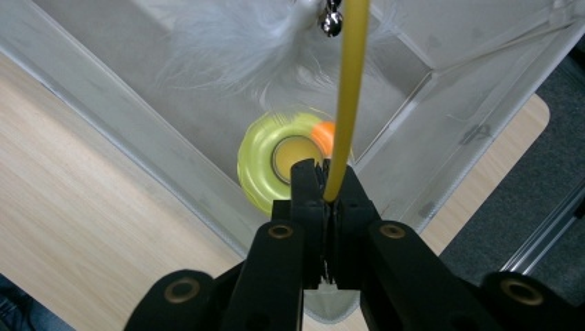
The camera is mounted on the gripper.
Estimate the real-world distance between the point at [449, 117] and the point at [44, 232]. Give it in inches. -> About 18.3 inches apart.
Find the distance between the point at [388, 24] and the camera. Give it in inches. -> 14.3 inches from the camera.
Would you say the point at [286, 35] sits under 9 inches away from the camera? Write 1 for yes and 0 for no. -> 0
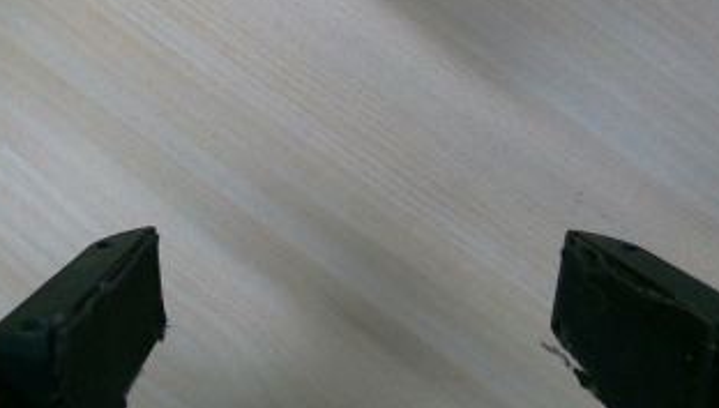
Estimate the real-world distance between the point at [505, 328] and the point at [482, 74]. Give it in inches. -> About 3.1 inches apart.
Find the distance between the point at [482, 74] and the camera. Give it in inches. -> 6.2 inches from the camera.
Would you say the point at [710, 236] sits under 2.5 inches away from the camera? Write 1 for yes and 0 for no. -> 0
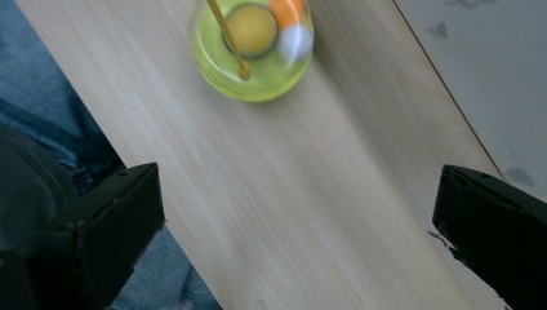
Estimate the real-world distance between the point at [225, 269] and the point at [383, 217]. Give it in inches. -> About 5.8 inches apart.
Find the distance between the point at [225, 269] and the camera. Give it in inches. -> 9.8 inches from the camera.
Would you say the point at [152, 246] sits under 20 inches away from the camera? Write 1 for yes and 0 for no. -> 1
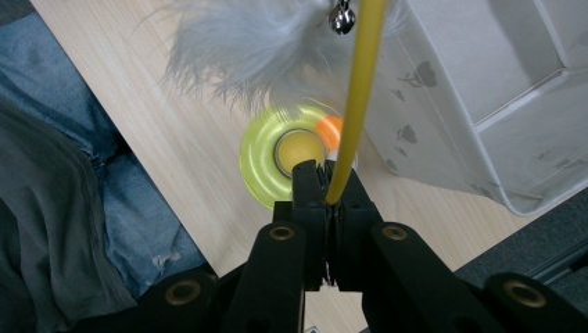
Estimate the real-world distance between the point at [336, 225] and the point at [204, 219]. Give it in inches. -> About 13.2 inches apart.
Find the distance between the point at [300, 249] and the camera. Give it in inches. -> 2.7 inches from the camera.
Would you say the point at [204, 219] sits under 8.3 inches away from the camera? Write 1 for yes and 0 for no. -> 0
